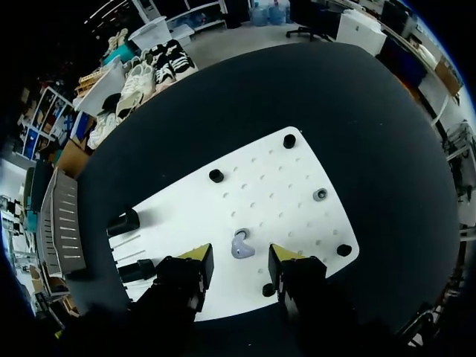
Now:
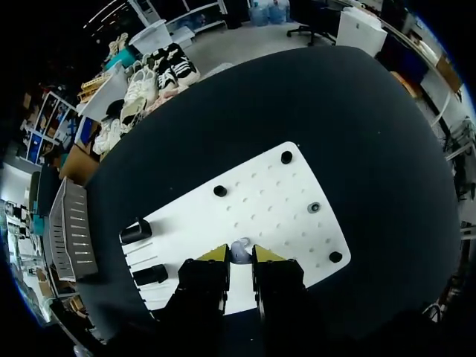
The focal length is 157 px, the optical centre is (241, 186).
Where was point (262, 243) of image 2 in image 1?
[265, 235]
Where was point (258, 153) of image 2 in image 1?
[258, 137]
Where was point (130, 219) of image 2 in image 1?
[119, 210]
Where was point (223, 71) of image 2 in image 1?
[223, 61]
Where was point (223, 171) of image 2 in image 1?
[220, 156]
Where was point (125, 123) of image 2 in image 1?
[120, 116]
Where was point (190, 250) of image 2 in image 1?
[179, 242]
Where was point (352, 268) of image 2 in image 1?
[360, 263]
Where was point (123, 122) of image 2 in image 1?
[119, 115]
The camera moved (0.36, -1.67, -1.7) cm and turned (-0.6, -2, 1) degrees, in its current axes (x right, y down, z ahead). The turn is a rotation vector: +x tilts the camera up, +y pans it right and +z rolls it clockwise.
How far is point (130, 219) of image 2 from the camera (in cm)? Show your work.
Match in image 1: (119, 210)
Lens distortion: too large to triangulate
Depth ≈ 20.6 cm
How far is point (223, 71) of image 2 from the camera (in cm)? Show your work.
Match in image 1: (223, 61)
Lens distortion: too large to triangulate
Depth ≈ 23.2 cm
